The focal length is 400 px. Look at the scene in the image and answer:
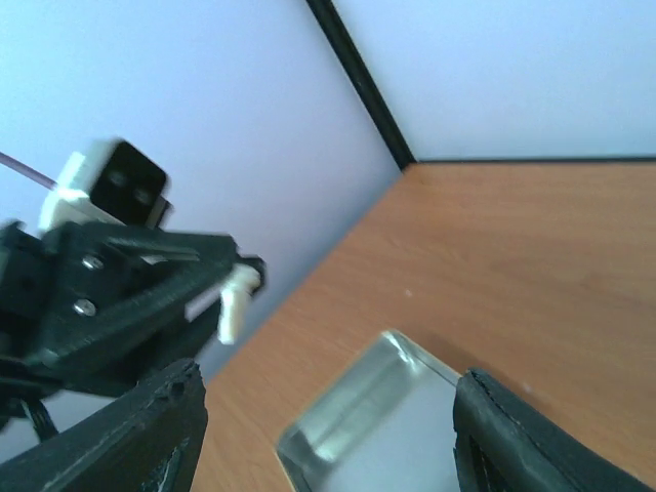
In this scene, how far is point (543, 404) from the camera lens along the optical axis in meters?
0.36

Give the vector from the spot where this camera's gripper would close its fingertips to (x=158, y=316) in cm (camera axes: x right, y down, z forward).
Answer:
(-6.8, -0.4, 6.2)

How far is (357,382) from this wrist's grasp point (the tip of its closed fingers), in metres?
0.38

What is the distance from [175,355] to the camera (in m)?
0.18

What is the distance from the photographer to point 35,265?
0.17m

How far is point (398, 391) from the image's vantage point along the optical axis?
0.46 m

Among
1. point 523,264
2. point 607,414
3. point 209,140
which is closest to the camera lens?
point 607,414

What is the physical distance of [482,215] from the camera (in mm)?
597

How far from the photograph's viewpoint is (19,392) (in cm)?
18.1

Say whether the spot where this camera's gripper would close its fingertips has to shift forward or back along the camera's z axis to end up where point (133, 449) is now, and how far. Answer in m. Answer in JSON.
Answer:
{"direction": "back", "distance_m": 0.034}

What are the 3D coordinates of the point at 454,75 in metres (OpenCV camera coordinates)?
(0.206, -0.274, 0.647)

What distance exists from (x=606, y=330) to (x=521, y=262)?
131 millimetres

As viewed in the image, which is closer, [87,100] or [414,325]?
[414,325]

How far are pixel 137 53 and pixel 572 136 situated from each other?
2.123 feet

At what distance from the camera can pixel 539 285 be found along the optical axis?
454 millimetres

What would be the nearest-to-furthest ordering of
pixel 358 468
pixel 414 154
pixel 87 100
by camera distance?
pixel 358 468 → pixel 87 100 → pixel 414 154

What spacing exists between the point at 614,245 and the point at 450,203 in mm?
259

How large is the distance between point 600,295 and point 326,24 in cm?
61.4

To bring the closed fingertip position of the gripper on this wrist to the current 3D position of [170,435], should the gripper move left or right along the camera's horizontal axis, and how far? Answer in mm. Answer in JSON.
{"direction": "left", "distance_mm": 31}

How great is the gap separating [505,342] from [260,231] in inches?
17.81

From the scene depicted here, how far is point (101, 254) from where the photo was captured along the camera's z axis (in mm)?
177

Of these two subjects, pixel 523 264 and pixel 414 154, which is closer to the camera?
pixel 523 264

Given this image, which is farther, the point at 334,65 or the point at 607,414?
the point at 334,65

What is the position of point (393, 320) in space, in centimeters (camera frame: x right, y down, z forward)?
(8.8, 10.2, 53.7)

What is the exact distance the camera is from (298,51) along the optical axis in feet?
2.35

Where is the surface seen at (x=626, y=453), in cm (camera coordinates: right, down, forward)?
(22.9, 16.0, 30.4)

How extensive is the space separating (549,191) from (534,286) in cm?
17.4
